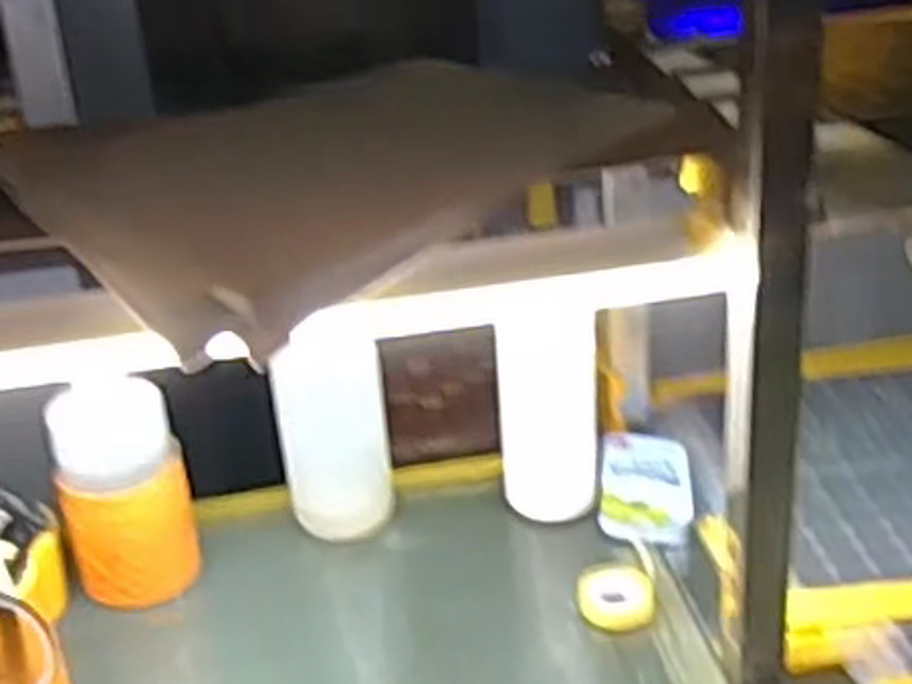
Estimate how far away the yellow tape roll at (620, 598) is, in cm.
78.1
